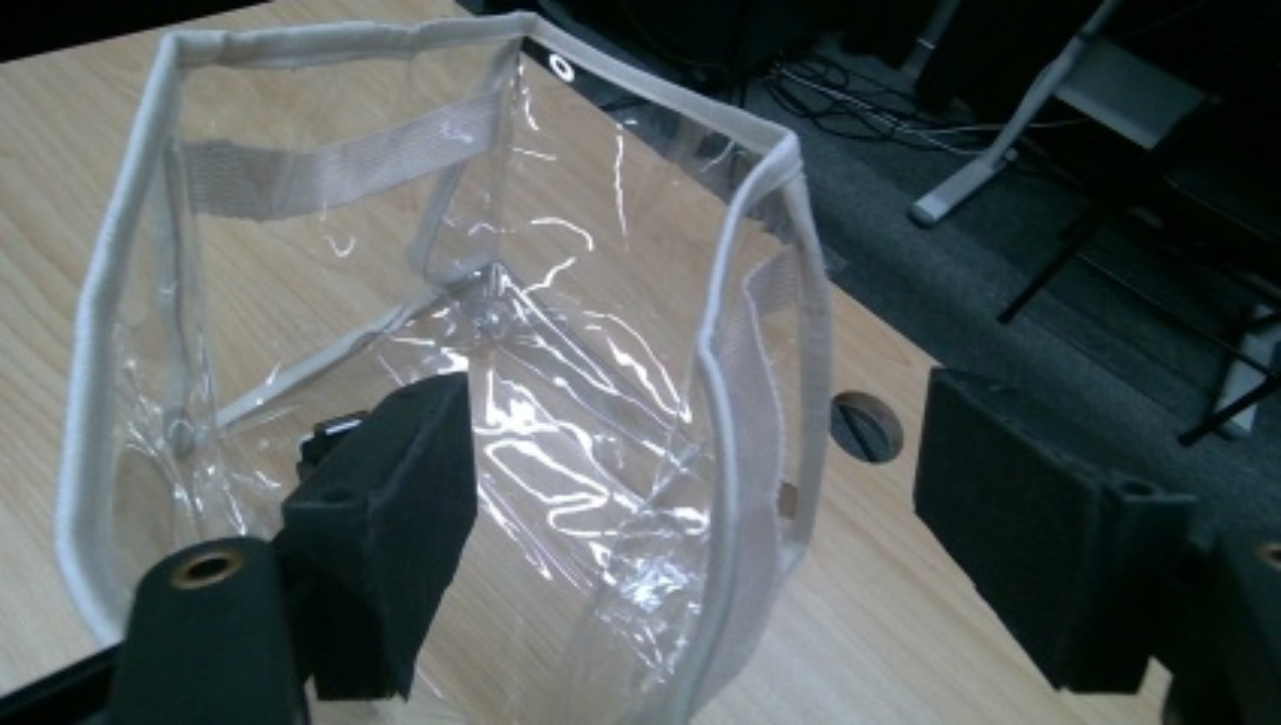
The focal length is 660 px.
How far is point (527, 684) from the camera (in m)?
0.275
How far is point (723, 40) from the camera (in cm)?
149.7
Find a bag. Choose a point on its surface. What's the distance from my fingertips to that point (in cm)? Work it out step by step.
Where the fingertips would meet: pixel (691, 400), depth ≈ 11.2 cm
Bag: pixel (572, 173), depth ≈ 46.5 cm
Ahead = object depth - fingertip depth = 46.5 - 11.2 = 35.3 cm
Right of the fingertips ≈ -5.6 cm
Down from the fingertips ≈ -14.0 cm
Total distance = √(ahead² + right² + down²) = √(35.3² + (-5.6)² + (-14.0)²) = 38.4 cm
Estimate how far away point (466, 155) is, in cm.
31.1
